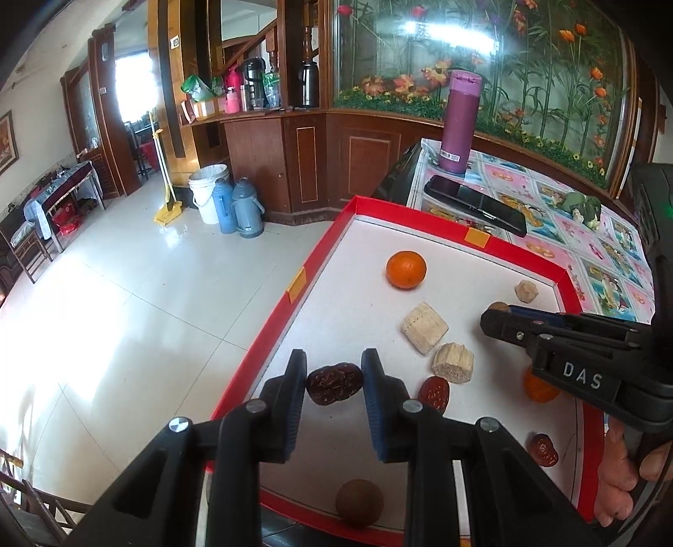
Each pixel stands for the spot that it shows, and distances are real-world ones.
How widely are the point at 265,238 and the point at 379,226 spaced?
137.5cm

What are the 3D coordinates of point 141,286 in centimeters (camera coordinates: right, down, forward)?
(-117.0, -2.1, 126.6)

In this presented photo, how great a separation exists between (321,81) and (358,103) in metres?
0.23

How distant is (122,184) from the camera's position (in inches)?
87.20

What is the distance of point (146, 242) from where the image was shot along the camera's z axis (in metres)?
1.58

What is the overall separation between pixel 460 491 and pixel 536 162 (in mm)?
1442

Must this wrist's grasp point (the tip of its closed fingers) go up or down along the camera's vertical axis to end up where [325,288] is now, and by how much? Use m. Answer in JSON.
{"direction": "up", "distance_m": 0.036}

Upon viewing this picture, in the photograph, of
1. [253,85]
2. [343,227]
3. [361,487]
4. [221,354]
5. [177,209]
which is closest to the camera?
[361,487]

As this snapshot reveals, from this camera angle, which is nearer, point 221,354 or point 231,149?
point 221,354

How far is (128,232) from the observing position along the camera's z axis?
172.0 cm

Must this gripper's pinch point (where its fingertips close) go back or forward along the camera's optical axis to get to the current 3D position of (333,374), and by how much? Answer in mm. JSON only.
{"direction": "back", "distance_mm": 19}

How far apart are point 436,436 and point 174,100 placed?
2137 millimetres

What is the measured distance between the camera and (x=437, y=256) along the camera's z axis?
0.767ft

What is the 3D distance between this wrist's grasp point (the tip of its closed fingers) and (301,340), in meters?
0.04

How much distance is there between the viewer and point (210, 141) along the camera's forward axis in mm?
1550

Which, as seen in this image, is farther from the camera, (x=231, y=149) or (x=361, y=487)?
(x=231, y=149)

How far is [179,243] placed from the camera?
1534mm

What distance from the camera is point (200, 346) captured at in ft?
3.36

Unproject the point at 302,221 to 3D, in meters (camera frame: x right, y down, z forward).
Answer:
(-0.194, -0.433, 1.600)

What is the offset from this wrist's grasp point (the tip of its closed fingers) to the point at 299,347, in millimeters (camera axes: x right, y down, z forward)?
(-21, 2, 33)

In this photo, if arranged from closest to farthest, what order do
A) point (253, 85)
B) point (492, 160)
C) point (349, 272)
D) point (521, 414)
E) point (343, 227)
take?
point (521, 414)
point (349, 272)
point (343, 227)
point (492, 160)
point (253, 85)

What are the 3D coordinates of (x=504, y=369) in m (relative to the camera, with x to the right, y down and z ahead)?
(0.126, 0.058, 0.153)

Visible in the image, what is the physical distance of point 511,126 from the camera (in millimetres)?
892

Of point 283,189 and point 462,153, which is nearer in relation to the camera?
point 462,153

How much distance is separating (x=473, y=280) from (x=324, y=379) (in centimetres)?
17.6

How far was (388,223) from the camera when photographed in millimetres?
258

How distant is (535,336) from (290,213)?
61.62 inches
